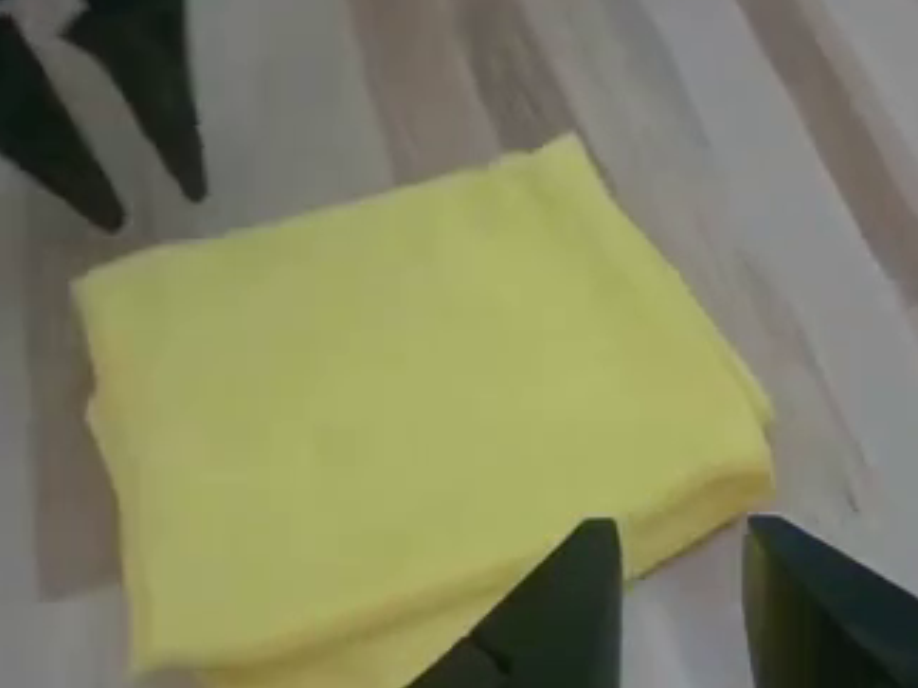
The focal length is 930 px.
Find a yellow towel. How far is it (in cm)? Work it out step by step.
Position in the image: (422, 373)
Edge pixels: (120, 524), (738, 360)
Span in the image = sqrt((738 - 120)^2 + (524 - 360)^2) = 639 px
Real span ≈ 20.0 cm
Distance from the camera = focal length * real span / span in the image = 930 * 20.0 / 639 = 29.1 cm
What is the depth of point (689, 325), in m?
0.320
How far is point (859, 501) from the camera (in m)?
0.317
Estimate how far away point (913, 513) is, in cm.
31.8
